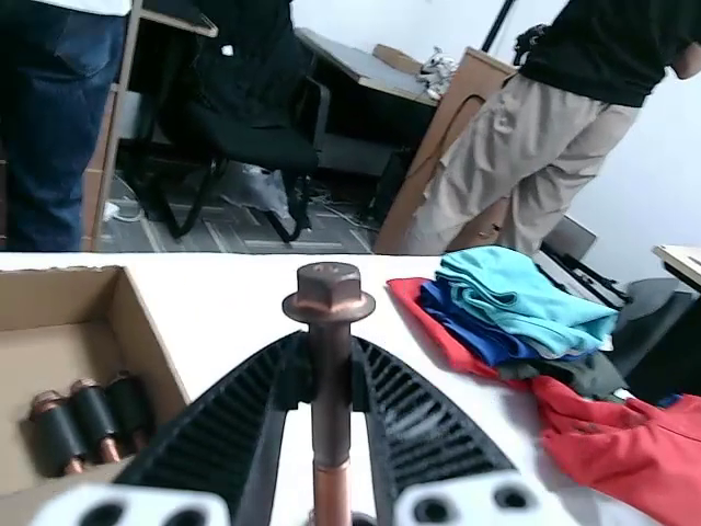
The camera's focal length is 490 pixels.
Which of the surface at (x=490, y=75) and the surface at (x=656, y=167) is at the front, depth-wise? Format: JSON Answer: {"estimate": "surface at (x=490, y=75)"}
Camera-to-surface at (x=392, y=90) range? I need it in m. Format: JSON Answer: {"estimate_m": 2.04}
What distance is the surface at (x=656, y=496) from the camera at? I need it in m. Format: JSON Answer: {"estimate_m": 0.35}
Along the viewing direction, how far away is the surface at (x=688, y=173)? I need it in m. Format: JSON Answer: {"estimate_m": 2.20}
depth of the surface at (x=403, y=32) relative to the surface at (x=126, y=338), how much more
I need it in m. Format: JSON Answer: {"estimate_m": 2.14}
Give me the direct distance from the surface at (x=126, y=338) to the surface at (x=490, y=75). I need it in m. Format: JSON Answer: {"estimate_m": 1.76}
